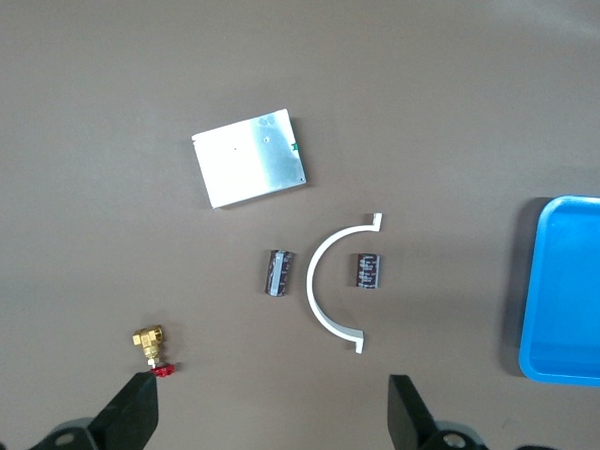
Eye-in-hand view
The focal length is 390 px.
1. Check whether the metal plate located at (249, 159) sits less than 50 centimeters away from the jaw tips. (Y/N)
Y
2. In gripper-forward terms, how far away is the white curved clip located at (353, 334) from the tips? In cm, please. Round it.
38
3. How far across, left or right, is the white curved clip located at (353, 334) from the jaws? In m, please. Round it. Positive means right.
0.09
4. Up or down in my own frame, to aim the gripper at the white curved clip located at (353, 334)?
down
